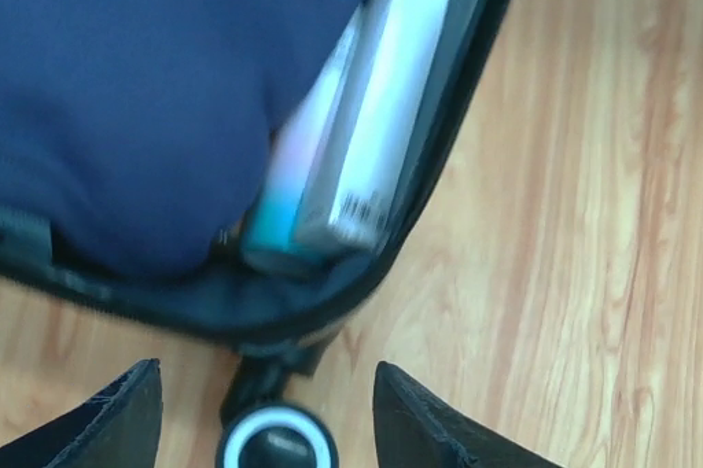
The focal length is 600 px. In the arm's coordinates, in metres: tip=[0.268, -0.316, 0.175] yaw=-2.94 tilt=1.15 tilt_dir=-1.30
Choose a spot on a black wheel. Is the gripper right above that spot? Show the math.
Black wheel: at (276, 464)
Spot straight below the gripper: (307, 415)
Error right in the image ≈ -0.015 m
Error up in the image ≈ -0.023 m
Image right, in the arm's axes = (cos(yaw), sin(yaw)) = (cos(-2.94), sin(-2.94)) = (-0.980, -0.200)
Image up, in the arm's axes = (-sin(yaw), cos(yaw)) = (0.200, -0.980)
Move = error right × image right + error up × image up = -0.015 × (-0.980, -0.200) + (-0.023) × (0.200, -0.980) = (0.010, 0.026) m
Target = tip + move = (0.268, -0.316) + (0.010, 0.026) = (0.278, -0.290) m
Length of the move = √(0.010² + 0.026²) = 0.028 m
Lined up (within 0.02 m)? 0.028 ≥ 0.02, so no
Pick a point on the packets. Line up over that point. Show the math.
Packets: at (367, 133)
Spot straight below the gripper: (307, 415)
Error right in the image ≈ 0.028 m
Error up in the image ≈ 0.086 m
Image right, in the arm's axes = (cos(yaw), sin(yaw)) = (cos(-2.94), sin(-2.94)) = (-0.980, -0.200)
Image up, in the arm's axes = (-sin(yaw), cos(yaw)) = (0.200, -0.980)
Move = error right × image right + error up × image up = 0.028 × (-0.980, -0.200) + 0.086 × (0.200, -0.980) = (-0.010, -0.090) m
Target = tip + move = (0.268, -0.316) + (-0.010, -0.090) = (0.258, -0.406) m
Length of the move = √((-0.010)² + (-0.090)²) = 0.091 m
Lined up to begin with (within 0.02 m)? 0.091 ≥ 0.02, so no
